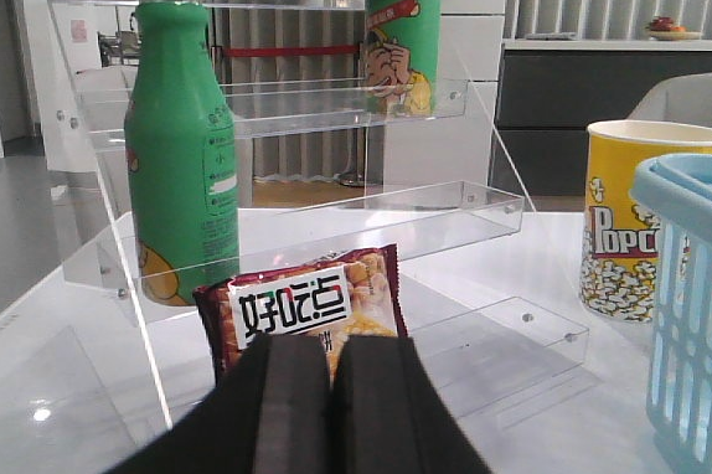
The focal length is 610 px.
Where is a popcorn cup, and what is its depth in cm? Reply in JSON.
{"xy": [631, 220], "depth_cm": 55.0}
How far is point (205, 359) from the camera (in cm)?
52.4
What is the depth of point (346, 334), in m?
0.39
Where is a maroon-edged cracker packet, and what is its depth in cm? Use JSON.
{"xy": [310, 300], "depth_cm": 37.6}
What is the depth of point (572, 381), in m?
0.49
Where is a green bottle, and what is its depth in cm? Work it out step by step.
Position in the image: (179, 143)
Opposite edges: (126, 139), (233, 134)
Size in pixels = √((233 - 126)² + (139 - 134)²) = 107 px
Real size ≈ 6.3 cm
Distance = focal length × real size / size in pixels = 610 × 6.3 / 107 = 35.9 cm
